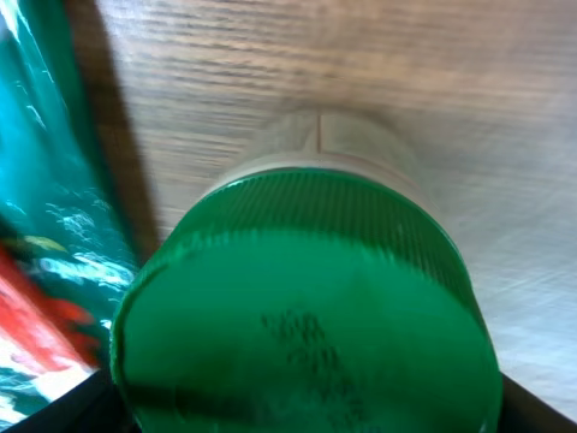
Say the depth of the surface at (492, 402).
The distance from the camera to the surface at (492, 402) is 63mm.

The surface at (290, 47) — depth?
Seen from the camera, the surface at (290, 47) lies at a depth of 128mm.

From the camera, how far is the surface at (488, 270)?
The estimated depth of the surface at (488, 270) from the camera is 153mm.

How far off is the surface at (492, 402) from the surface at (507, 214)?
The surface at (492, 402) lies at a distance from the surface at (507, 214) of about 99mm.

